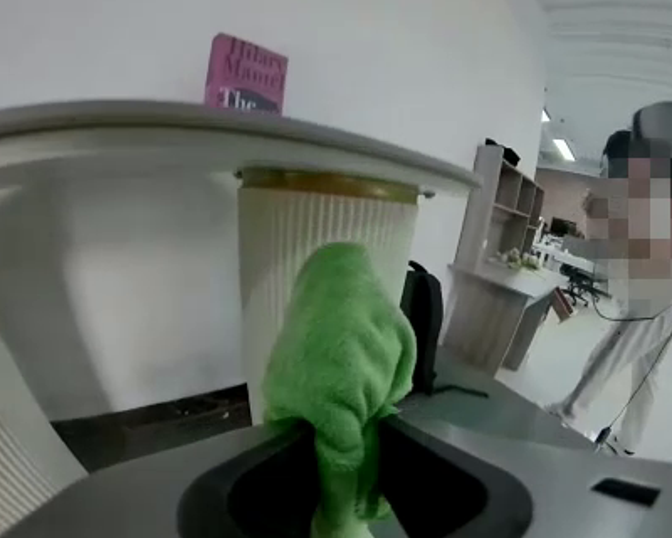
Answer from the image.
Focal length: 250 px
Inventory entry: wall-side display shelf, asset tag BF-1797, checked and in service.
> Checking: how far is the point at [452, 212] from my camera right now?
around 112.6 cm
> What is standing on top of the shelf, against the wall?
A book
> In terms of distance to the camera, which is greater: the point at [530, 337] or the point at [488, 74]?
the point at [530, 337]
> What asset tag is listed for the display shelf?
The display shelf's asset tag is BF-1797.
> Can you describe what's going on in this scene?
A gripper is holding a soft cloth in front of a white piece of furniture with ribbed supports and a book on top. To the right, a person in light trousers stands in a bright room, with their upper body pixelated. Behind them are a shelving unit, desks and an office chair.
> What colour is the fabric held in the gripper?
Bright green
